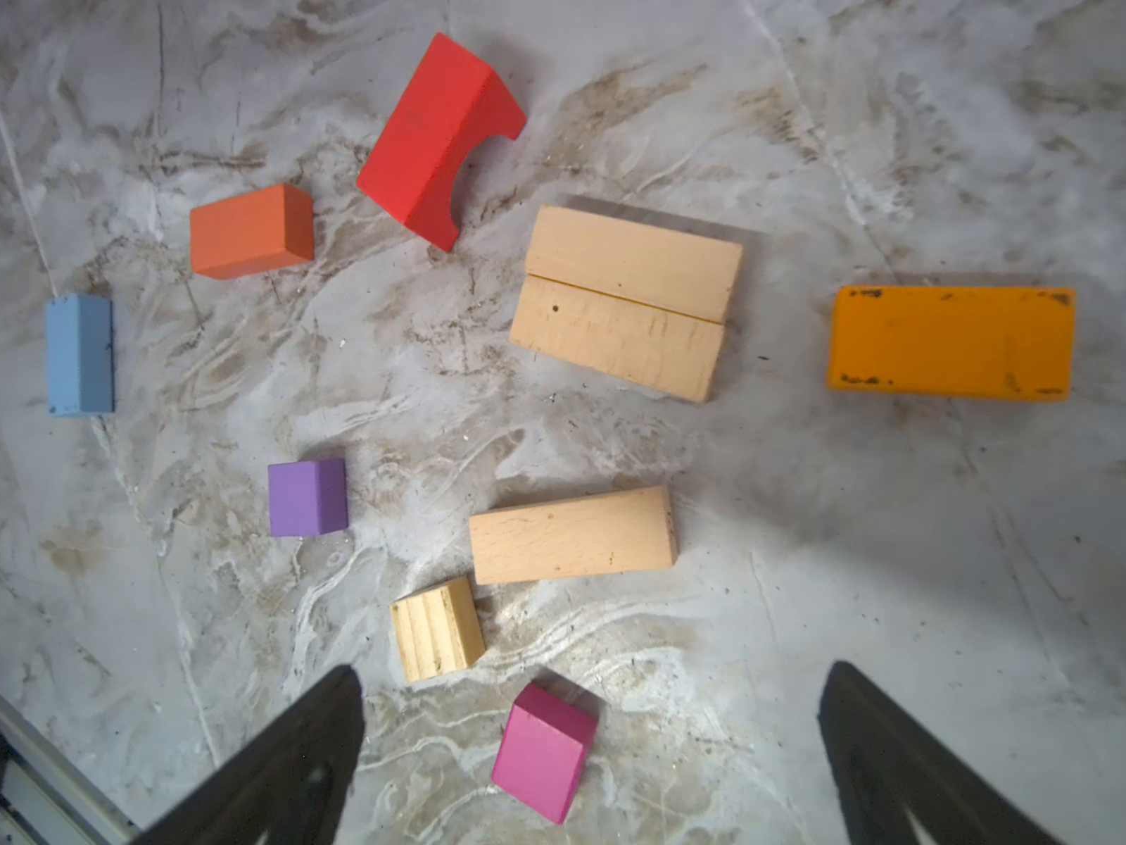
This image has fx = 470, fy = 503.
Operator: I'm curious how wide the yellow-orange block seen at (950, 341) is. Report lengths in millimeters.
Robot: Looks like 29mm.
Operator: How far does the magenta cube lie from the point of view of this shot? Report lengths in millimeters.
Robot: Around 168mm.
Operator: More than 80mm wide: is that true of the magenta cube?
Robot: Nope
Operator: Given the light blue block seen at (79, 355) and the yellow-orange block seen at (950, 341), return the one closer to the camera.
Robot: The yellow-orange block is nearer the lens.
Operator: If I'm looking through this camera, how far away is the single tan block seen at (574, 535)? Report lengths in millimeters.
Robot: Maybe 167mm.
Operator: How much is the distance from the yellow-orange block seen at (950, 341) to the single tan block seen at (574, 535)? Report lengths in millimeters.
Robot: I'd say 127mm.
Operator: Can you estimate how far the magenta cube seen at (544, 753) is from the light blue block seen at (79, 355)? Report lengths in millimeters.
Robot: roughly 305mm
